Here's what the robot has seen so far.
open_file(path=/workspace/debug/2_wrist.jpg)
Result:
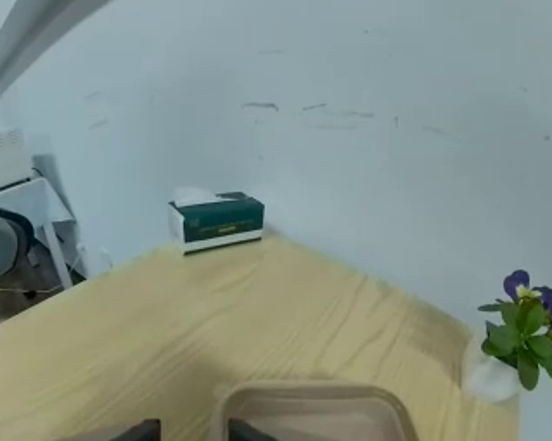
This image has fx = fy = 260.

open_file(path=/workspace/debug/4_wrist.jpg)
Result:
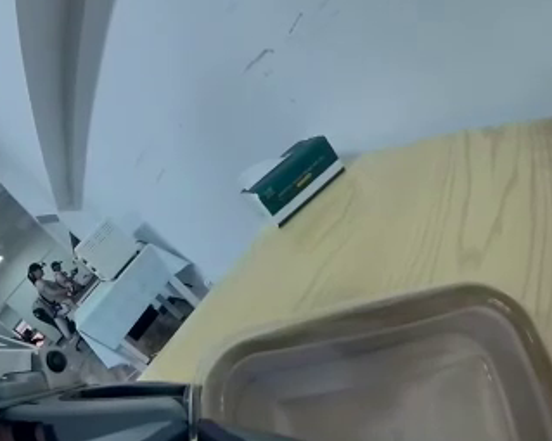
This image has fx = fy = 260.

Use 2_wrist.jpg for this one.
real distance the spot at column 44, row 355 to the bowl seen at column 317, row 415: 31 cm
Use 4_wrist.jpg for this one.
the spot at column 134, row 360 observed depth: 106 cm
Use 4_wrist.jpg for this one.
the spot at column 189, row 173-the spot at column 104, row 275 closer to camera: the spot at column 189, row 173
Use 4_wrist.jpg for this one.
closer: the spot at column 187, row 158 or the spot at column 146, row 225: the spot at column 187, row 158
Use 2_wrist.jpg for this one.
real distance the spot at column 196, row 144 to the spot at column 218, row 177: 10 cm
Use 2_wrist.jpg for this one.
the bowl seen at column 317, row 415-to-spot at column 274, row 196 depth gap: 34 cm
